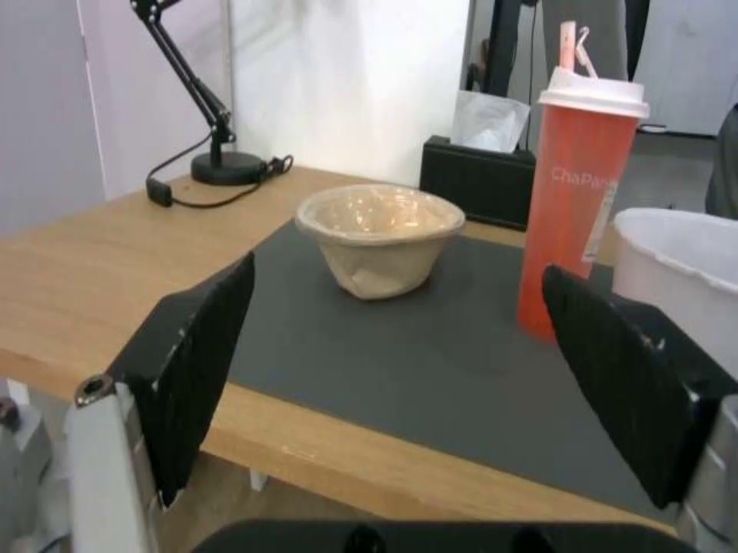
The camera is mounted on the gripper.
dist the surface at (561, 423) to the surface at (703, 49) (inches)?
113.6
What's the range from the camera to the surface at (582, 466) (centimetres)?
25.2
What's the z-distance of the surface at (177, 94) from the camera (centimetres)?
90.7
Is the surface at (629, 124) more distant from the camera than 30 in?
No
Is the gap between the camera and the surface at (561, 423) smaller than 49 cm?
Yes
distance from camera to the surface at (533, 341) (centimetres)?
37.2
